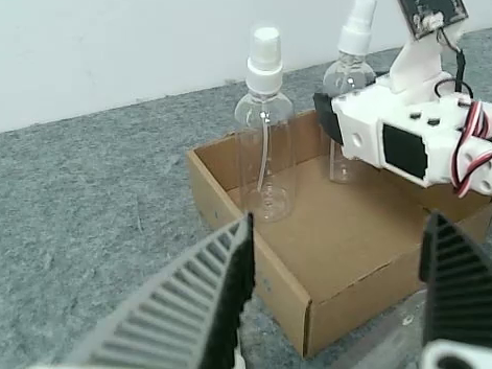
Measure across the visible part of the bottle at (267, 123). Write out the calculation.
True size: about 3.7 cm
Edges: (237, 124), (292, 123)
Apparent size = sqrt((292 - 237)^2 + (124 - 123)^2) = 55 px
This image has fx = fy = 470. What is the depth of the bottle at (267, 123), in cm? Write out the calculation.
Depth = focal length * true size / apparent size = 470 * 3.7 / 55 = 31.6 cm
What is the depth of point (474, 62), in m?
0.57
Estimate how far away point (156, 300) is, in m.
0.09
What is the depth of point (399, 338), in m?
0.27
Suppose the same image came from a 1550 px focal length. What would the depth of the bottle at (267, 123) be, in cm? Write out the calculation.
Depth = focal length * true size / apparent size = 1550 * 3.7 / 55 = 104.3 cm
